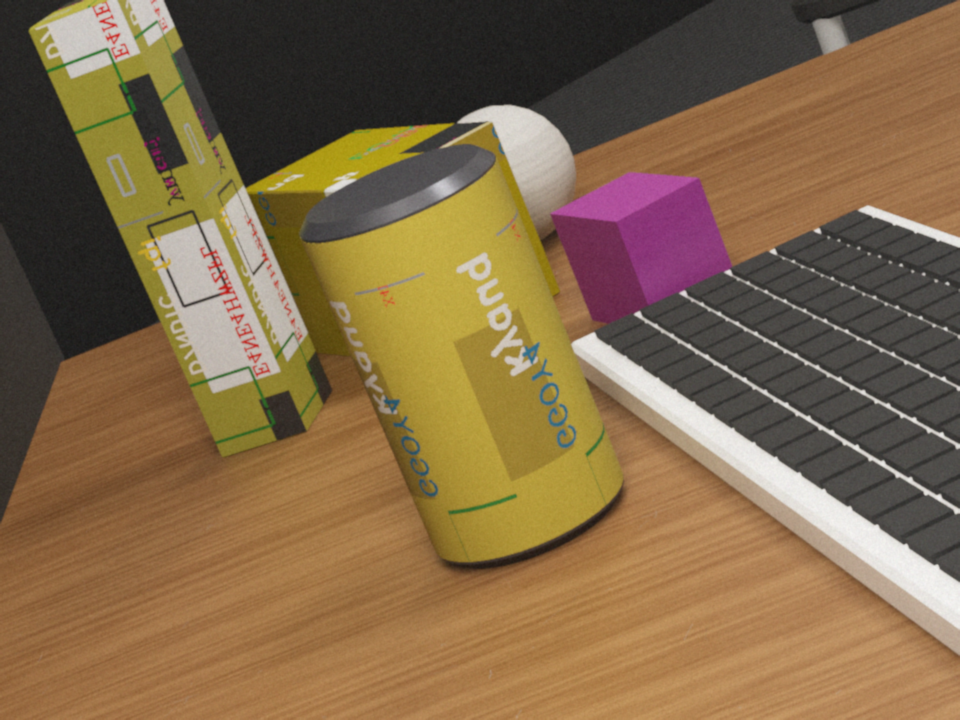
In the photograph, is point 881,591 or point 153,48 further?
point 153,48

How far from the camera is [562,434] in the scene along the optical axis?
74.0 centimetres

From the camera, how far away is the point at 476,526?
0.743 meters

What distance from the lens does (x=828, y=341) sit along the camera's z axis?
776 millimetres

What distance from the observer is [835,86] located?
3.823 feet

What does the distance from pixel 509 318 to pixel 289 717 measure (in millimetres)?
137

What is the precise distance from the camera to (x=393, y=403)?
738mm

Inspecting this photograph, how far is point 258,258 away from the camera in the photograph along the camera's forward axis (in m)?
0.972

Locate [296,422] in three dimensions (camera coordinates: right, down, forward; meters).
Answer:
(-0.074, 0.025, 0.965)

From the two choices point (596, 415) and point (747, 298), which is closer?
point (596, 415)

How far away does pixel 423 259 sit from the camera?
715 millimetres

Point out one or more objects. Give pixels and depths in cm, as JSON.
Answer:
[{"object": "box", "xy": [185, 218], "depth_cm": 94.2}]

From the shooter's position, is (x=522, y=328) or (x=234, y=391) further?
(x=234, y=391)

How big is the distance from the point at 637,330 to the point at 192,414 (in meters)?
0.271

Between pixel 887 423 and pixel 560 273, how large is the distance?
1.189ft

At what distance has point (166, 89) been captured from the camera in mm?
933

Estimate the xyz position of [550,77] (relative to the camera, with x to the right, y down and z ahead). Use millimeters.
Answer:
(149, -599, 5049)

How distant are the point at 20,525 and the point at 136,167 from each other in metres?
0.169
